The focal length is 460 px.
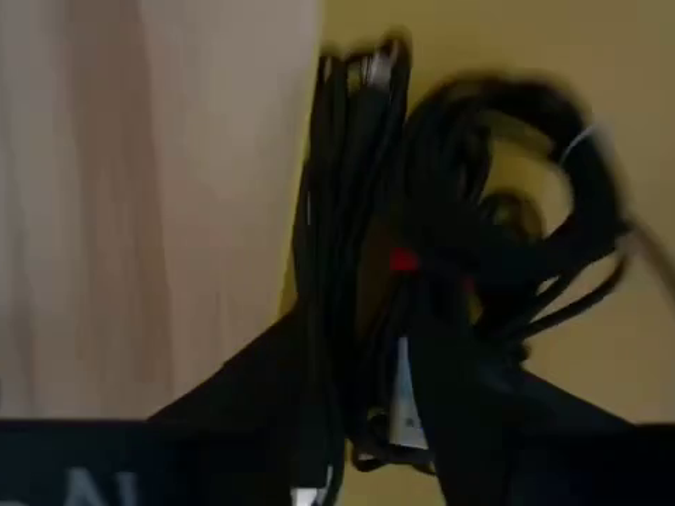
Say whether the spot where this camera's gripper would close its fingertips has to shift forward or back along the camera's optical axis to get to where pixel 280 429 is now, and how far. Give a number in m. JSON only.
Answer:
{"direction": "back", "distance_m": 0.042}

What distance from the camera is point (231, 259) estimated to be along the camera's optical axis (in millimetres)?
173

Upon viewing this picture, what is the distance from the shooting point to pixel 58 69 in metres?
0.16

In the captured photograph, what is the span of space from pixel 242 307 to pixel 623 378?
0.593ft

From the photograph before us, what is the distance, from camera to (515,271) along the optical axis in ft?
0.46

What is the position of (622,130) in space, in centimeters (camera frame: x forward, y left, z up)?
(20.9, -12.9, 5.6)

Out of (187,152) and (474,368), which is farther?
(187,152)

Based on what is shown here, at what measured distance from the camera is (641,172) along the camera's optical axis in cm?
21.2

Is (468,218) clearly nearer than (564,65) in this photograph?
Yes

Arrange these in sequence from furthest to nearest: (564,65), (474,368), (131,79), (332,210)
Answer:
(564,65)
(131,79)
(332,210)
(474,368)

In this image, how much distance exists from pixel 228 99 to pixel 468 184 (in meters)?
0.09

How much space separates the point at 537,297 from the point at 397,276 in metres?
0.05

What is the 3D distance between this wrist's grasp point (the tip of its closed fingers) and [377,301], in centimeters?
3.2

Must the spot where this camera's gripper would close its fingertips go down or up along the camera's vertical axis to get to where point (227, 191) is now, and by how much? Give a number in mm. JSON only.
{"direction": "up", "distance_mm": 43}

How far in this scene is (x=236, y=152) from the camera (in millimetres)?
171

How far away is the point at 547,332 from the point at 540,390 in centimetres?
15.1

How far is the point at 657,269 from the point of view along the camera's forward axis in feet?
0.71

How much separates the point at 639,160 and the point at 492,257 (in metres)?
0.12

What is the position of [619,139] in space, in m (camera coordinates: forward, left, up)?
(0.209, -0.128, 0.051)

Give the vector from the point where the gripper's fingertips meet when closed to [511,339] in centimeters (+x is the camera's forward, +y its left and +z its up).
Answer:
(4.2, -5.0, -0.8)

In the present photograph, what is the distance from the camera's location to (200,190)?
16.9 cm

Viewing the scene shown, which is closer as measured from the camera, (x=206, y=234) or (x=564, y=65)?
(x=206, y=234)

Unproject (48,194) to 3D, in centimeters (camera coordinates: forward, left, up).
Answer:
(15.7, 10.2, 2.1)

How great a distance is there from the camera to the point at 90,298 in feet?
0.53

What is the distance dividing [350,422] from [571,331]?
5.08 inches

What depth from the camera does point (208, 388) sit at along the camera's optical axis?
0.07 metres

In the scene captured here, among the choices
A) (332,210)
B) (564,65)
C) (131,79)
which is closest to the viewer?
(332,210)
